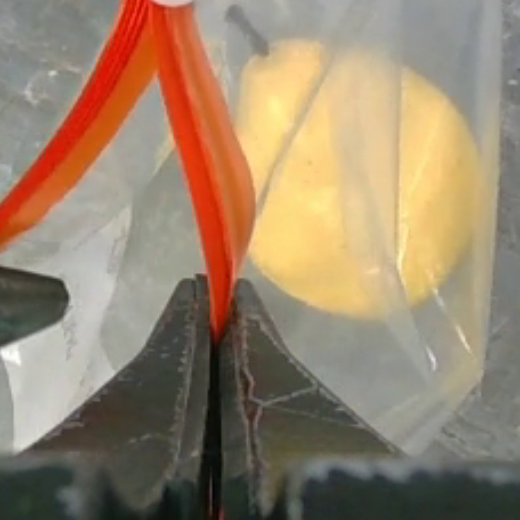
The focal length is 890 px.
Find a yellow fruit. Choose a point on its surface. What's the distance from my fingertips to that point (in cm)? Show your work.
Where the fingertips would meet: pixel (216, 290), depth ≈ 14.9 cm
Yellow fruit: pixel (343, 90), depth ≈ 39.7 cm
Forward = object depth − fingertip depth = 39.7 − 14.9 = 24.8 cm
Right of the fingertips ≈ 5.3 cm
Down from the fingertips ≈ -6.1 cm
Distance = √(forward² + right² + down²) = √(24.8² + 5.3² + (-6.1)²) = 26.1 cm
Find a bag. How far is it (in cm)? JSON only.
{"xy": [352, 5], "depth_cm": 41.0}
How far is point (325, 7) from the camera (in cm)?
41.2
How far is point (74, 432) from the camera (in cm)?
8.5
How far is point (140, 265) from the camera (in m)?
0.402
